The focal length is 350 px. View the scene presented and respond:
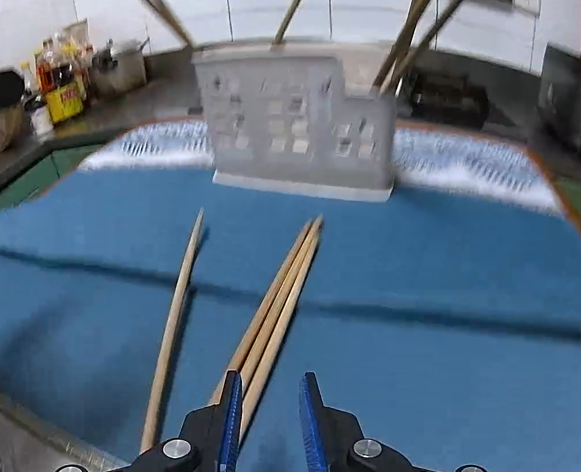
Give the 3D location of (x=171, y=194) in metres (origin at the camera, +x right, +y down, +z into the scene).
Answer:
(-0.128, -0.048, 0.368)

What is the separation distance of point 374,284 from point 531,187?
290mm

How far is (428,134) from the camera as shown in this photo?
0.48 meters

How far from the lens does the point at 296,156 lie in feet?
1.10

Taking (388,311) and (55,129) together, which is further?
(55,129)

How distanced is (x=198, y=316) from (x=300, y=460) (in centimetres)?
12.3

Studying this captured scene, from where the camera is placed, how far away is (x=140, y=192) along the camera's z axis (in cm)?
38.1

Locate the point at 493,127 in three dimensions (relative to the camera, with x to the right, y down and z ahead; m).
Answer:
(0.429, -0.247, 0.639)

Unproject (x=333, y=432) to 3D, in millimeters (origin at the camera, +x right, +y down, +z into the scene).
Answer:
(12, 50, 81)

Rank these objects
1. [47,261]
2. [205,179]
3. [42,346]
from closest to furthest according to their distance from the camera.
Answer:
1. [42,346]
2. [47,261]
3. [205,179]

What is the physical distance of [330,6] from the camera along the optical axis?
3.070ft

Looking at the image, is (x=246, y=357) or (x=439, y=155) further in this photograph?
(x=439, y=155)

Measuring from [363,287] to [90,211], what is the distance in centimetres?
30.6

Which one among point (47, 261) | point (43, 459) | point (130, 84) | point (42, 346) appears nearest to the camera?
point (43, 459)

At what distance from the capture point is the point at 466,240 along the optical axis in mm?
280

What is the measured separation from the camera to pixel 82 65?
0.93 m

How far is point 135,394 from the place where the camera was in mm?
185

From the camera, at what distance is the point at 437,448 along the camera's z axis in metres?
0.15

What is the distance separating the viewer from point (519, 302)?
0.681 feet

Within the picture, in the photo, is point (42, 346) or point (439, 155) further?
point (439, 155)

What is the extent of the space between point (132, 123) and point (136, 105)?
0.616ft

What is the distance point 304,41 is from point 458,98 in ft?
1.74

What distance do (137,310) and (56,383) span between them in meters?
0.08
